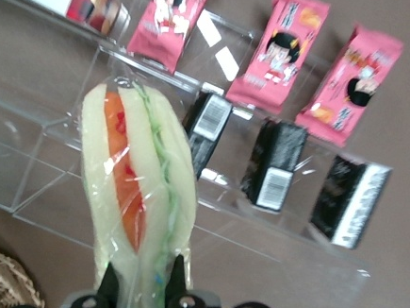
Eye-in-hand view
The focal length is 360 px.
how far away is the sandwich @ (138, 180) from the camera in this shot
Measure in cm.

14.0 centimetres.

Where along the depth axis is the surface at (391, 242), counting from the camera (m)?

0.477 metres.

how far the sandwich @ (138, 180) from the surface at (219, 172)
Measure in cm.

30.5 centimetres.

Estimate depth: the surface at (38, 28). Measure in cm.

39.7 centimetres.

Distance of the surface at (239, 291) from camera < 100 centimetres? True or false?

True.

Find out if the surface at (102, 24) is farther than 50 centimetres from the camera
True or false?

False.

